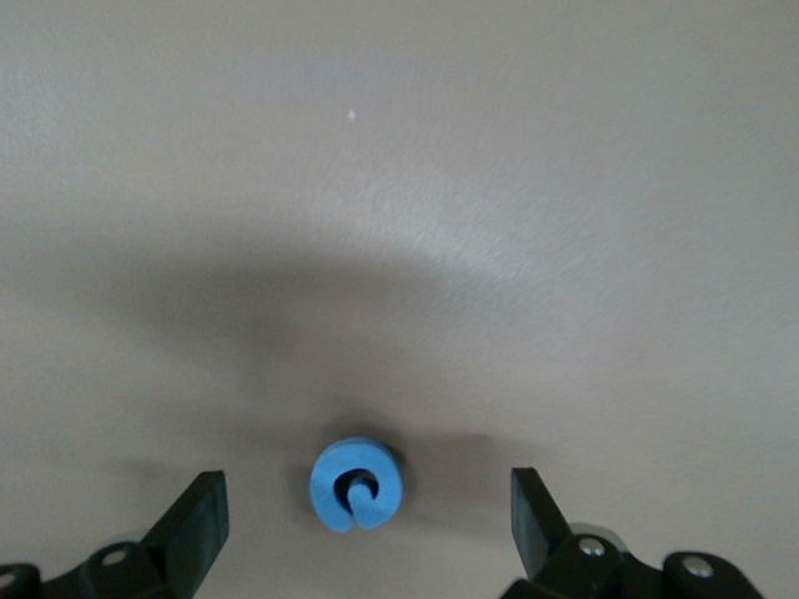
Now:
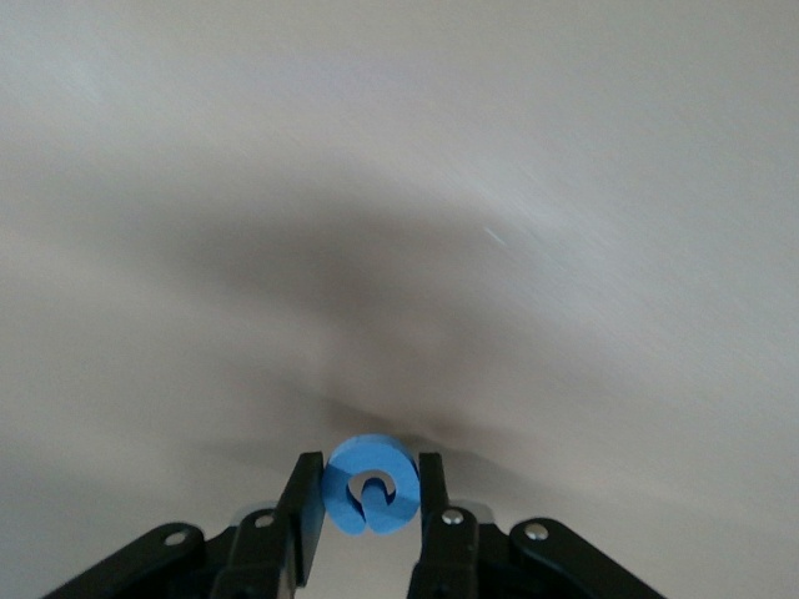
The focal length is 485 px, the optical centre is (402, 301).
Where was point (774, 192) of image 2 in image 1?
[627, 101]
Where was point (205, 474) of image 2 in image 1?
[120, 411]
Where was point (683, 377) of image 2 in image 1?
[569, 273]
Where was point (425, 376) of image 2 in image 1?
[333, 291]
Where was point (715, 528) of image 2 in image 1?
[612, 412]
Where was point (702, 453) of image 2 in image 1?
[593, 343]
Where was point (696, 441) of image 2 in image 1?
[586, 331]
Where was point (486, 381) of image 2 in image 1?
[391, 291]
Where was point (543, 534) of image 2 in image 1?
on the gripper
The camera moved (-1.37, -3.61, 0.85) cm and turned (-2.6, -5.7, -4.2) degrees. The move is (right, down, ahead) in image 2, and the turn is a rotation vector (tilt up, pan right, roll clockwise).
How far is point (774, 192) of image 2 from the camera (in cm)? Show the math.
Match in image 1: (627, 101)
Lens distortion: small
Without the rotation = (627, 101) rotated by (2.6, 5.7, 4.2) degrees = (710, 83)
Parallax in y = 83 - 192 = -109 px
Pixels from centre = 83 - 301 = -218 px
Depth = (focal length · move down - pixels from centre · move ahead) / parallax = (485 · (-3.61) - (-218) · 0.85) / (-109) = (-1750.85 - (-185.3)) / (-109) = -1565.55 / (-109) = 14.4 cm
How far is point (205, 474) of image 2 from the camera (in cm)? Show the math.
Match in image 1: (120, 411)
Lens distortion: small
Without the rotation = (120, 411) rotated by (2.6, 5.7, 4.2) degrees = (177, 365)
Parallax in y = 365 - 474 = -109 px
Pixels from centre = 365 - 301 = 64 px
Depth = (focal length · move down - pixels from centre · move ahead) / parallax = (485 · (-3.61) - 64 · 0.85) / (-109) = (-1750.85 - 54.4) / (-109) = -1805.25 / (-109) = 16.6 cm
